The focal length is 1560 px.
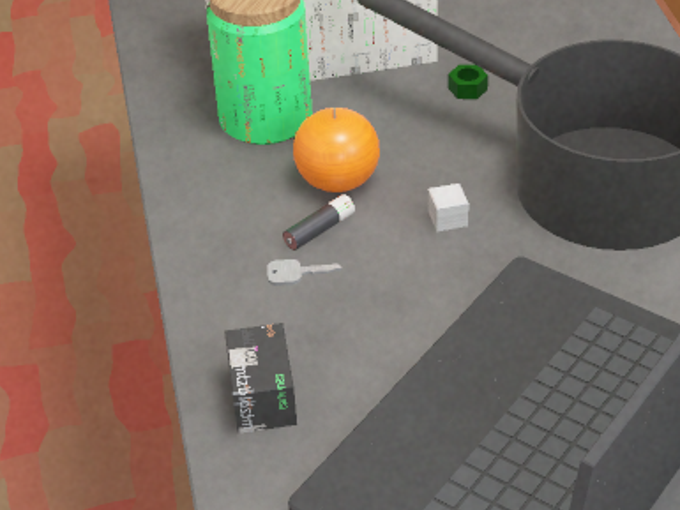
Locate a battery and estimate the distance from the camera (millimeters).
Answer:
(318, 223), 1283 millimeters

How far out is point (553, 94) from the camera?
134.2 cm

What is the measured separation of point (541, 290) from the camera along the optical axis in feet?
3.991

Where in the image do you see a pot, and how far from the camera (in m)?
(601, 120), 1.378 m

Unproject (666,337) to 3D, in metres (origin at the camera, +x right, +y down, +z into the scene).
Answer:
(0.248, 0.063, 1.171)

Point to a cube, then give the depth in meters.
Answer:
(447, 207), 1.275 meters

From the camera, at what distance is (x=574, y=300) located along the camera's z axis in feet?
3.956

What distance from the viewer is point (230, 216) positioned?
1.319 meters

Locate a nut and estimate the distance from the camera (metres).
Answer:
(467, 82), 1.421 metres

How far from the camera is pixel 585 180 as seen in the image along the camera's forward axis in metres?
1.224

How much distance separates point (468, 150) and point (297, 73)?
0.165 m

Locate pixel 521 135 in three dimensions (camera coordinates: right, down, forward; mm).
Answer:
(149, -98, 1265)

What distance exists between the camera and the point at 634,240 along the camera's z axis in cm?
125.8

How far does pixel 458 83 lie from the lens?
1.419 metres

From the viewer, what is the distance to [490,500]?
1063 mm

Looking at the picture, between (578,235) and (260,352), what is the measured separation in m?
0.296

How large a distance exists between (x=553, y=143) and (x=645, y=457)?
0.339 meters
